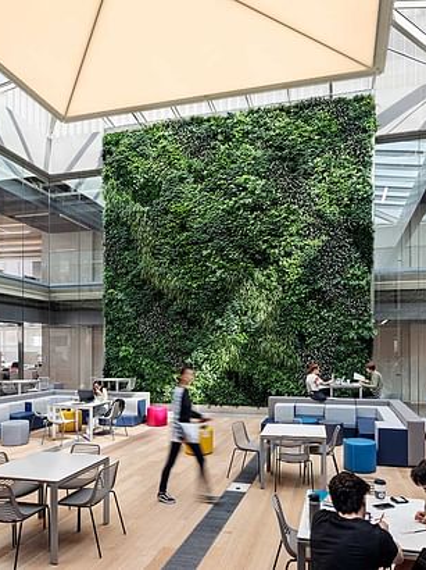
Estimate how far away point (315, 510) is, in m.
5.00
